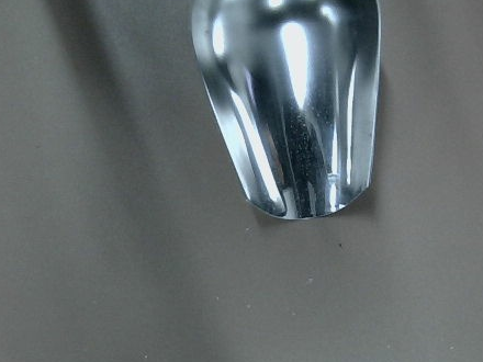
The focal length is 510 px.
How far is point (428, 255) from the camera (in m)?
0.299
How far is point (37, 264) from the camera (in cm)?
29.9
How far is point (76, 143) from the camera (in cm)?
29.8
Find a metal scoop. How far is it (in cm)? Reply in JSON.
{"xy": [289, 101], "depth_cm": 27.4}
